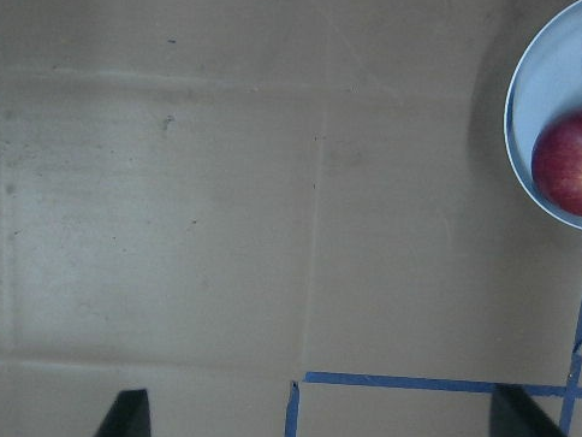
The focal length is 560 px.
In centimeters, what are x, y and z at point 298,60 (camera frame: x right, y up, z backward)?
(0.6, 12.1, -42.6)

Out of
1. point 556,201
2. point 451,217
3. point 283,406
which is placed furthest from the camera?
point 283,406

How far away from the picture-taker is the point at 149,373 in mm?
480

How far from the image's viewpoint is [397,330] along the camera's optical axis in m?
0.477

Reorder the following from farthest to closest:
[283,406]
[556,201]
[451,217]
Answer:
[283,406] → [451,217] → [556,201]

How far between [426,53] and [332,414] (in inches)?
12.27

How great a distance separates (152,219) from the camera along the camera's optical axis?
17.71 inches

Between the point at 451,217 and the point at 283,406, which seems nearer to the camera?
the point at 451,217

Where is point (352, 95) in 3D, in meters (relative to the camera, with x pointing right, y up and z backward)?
(0.048, 0.095, -0.433)

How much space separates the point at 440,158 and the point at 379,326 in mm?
149

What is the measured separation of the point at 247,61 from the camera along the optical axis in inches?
16.73

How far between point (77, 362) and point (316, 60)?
1.054 ft

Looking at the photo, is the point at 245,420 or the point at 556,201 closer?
the point at 556,201

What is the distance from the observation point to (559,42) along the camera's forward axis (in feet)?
1.386

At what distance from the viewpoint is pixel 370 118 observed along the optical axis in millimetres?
437

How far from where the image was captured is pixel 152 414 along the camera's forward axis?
19.24 inches

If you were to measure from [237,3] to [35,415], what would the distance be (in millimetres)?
388

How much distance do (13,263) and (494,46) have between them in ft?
1.379

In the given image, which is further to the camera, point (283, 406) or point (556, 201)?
point (283, 406)

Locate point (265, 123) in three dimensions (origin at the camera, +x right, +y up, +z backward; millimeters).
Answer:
(-20, 75, -436)

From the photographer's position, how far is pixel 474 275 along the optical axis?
468mm

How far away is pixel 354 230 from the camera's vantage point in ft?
1.498

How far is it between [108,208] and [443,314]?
0.290 m
